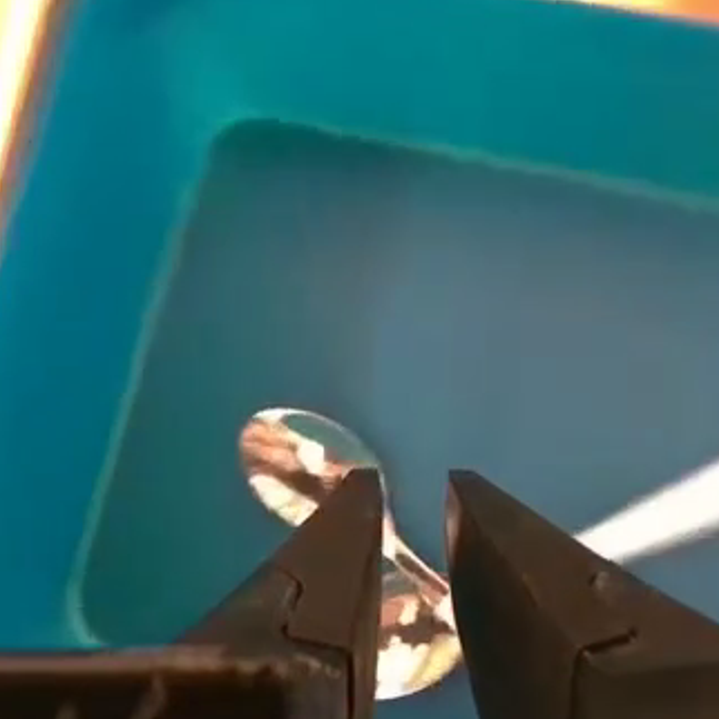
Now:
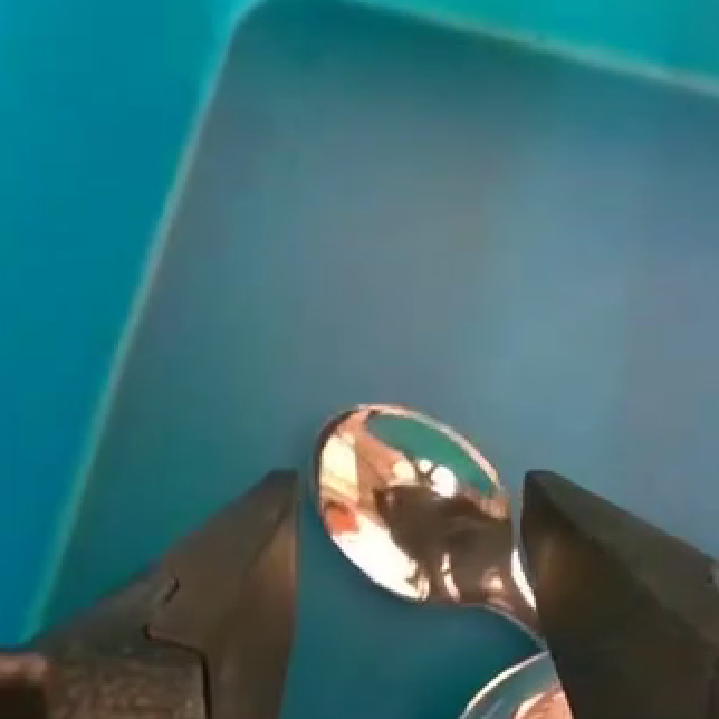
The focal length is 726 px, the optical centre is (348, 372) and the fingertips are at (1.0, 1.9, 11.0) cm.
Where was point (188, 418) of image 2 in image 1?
[176, 416]
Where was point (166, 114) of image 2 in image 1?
[163, 209]
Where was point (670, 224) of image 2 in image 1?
[506, 269]
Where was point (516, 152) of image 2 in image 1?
[398, 222]
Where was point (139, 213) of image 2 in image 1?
[143, 280]
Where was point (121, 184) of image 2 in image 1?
[128, 266]
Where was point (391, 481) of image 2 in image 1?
[305, 461]
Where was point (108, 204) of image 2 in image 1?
[119, 280]
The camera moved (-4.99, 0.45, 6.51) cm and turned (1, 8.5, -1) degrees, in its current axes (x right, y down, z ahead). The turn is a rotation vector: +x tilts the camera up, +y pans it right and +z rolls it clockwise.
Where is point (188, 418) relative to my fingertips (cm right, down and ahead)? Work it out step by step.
In image 1: (176, 416)
Lens distortion: small
Corrected for the turn = (176, 416) rotated by (-1, -8.5, 1) degrees = (56, 427)
Disparity in x = 56 - 188 = -132 px
Pixels from centre = 56 - 348 = -292 px
Depth = (focal length × move right - pixels from centre × move ahead) / disparity = (726 × (-4.99) - (-292) × 6.51) / (-132) = (-3622.74 - (-1900.92)) / (-132) = -1721.82 / (-132) = 13.0 cm
Right of the camera = (x - centre x) × depth / focal length = (188 - 348) × 13.0 / 726 = -2.9 cm
Down from the camera = (y - centre y) × depth / focal length = (418 - 372) × 13.0 / 726 = 0.8 cm
From the fingertips = (right, down, depth) - fingertips = (-2.9, 0.8, 13.0) - (1.0, 1.9, 11.0) = (-3.9, -1.1, 2.0) cm
Is that point where the fingertips would close? no
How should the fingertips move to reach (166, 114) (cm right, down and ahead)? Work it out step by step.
In image 1: (163, 209)
Lens distortion: small
Corrected for the turn = (163, 209) rotated by (-1, -8.5, 1) degrees = (47, 210)
Disparity in x = 47 - 166 = -119 px
Pixels from centre = 47 - 348 = -301 px
Depth = (focal length × move right - pixels from centre × move ahead) / disparity = (726 × (-4.99) - (-301) × 6.51) / (-119) = (-3622.74 - (-1959.51)) / (-119) = -1663.23 / (-119) = 14.0 cm
Right of the camera = (x - centre x) × depth / focal length = (166 - 348) × 14.0 / 726 = -3.5 cm
Down from the camera = (y - centre y) × depth / focal length = (114 - 372) × 14.0 / 726 = -5.0 cm
From the fingertips = (right, down, depth) - fingertips = (-3.5, -5.0, 14.0) - (1.0, 1.9, 11.0) = (-4.5, -6.9, 3.0) cm
Is that point where the fingertips would close? no
